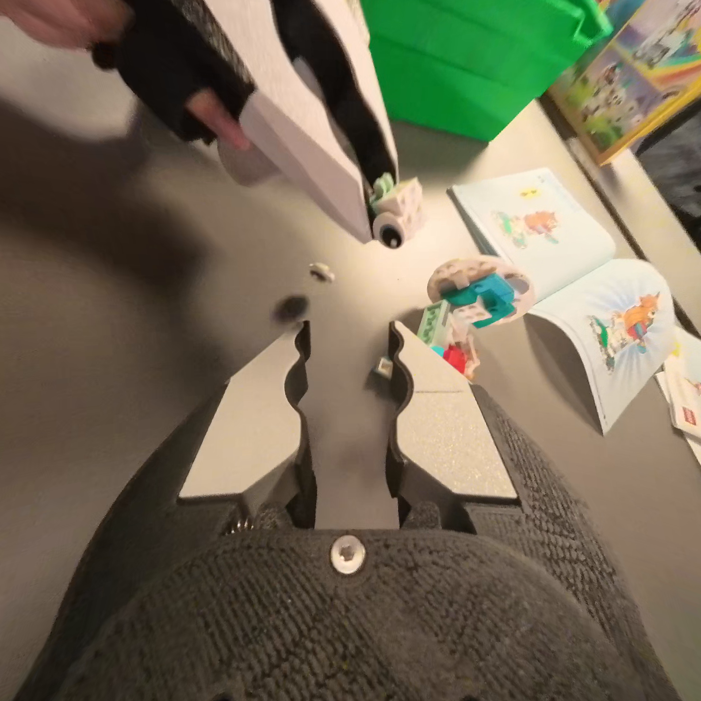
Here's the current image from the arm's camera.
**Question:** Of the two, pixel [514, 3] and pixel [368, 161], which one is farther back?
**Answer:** Pixel [514, 3]

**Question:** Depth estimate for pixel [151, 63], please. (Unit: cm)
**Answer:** Roughly 9.3 cm

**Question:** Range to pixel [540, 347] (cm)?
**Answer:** Roughly 24.3 cm

